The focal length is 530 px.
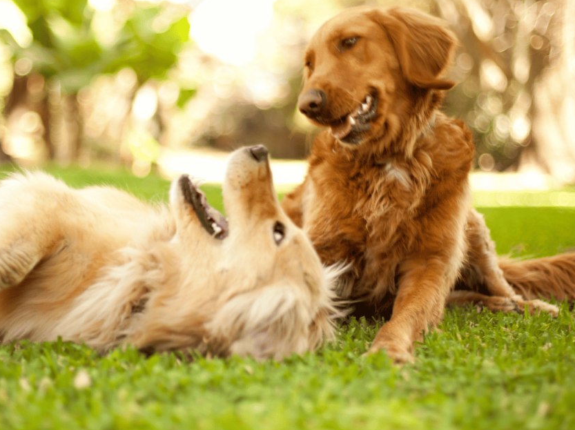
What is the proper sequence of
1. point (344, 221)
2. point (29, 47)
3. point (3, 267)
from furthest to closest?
1. point (29, 47)
2. point (344, 221)
3. point (3, 267)

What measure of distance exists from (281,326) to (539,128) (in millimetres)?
14296

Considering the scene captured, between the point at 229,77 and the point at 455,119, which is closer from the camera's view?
the point at 455,119

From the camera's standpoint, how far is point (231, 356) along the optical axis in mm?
2036

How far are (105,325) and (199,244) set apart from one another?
0.52m

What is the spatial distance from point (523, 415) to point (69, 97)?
1596 cm

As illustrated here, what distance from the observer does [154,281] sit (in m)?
2.32

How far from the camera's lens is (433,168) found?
9.90 ft

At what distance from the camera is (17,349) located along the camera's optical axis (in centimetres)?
210

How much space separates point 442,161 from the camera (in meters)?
3.05

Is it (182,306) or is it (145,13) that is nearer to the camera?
(182,306)

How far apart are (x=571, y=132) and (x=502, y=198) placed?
6.63 m

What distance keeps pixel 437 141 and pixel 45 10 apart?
13484 millimetres

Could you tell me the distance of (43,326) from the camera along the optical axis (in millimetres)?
2268

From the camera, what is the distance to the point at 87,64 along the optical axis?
14232 millimetres

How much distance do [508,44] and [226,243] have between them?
1796 cm

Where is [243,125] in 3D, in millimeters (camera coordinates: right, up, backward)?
(-2443, 4913, -29038)

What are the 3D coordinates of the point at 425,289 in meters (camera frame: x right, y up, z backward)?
(0.71, -0.38, -2.78)

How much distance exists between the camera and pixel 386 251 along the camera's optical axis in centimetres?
297

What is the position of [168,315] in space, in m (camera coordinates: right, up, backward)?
(-0.49, -0.42, -2.19)

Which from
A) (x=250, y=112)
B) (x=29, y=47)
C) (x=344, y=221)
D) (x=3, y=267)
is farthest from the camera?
(x=250, y=112)

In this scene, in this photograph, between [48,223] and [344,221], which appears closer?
[48,223]

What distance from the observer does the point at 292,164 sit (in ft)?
70.2
